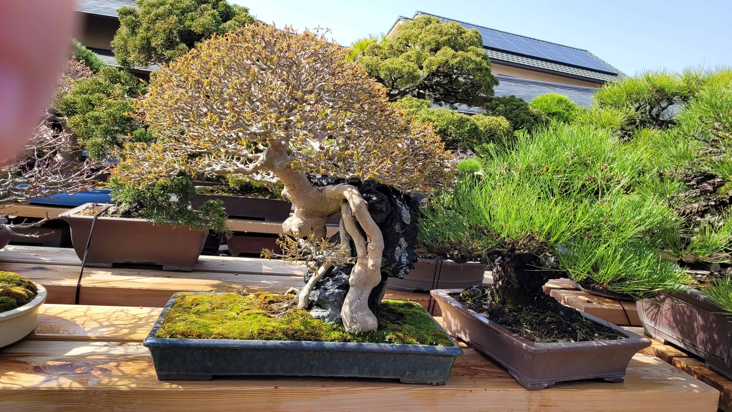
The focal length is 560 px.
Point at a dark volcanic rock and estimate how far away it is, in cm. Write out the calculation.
Pixel: (395, 245)
Opposite edges: (326, 321), (402, 192)
Size in pixels = sqrt((402 - 326)^2 + (321 - 192)^2) = 150 px
True size ≈ 26.0 cm
Depth = focal length * true size / size in pixels = 560 * 26.0 / 150 = 97.1 cm
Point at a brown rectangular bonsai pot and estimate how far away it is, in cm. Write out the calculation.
Pixel: (540, 355)
Opposite edges: (443, 326), (626, 366)
Size in pixels = sqrt((626 - 443)^2 + (366 - 326)^2) = 187 px
True size ≈ 31.8 cm
Depth = focal length * true size / size in pixels = 560 * 31.8 / 187 = 95.2 cm
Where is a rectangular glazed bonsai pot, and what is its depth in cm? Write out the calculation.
Pixel: (296, 358)
Opposite edges: (143, 343), (452, 363)
Size in pixels = sqrt((452 - 143)^2 + (363 - 343)^2) = 310 px
True size ≈ 47.7 cm
Depth = focal length * true size / size in pixels = 560 * 47.7 / 310 = 86.2 cm
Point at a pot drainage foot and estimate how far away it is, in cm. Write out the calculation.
Pixel: (184, 377)
Opposite edges: (157, 377), (212, 377)
Size in pixels = 212 - 157 = 55 px
True size ≈ 8.2 cm
Depth = focal length * true size / size in pixels = 560 * 8.2 / 55 = 83.5 cm
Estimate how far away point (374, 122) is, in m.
0.991
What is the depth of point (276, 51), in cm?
84.9
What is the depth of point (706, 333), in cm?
114.4
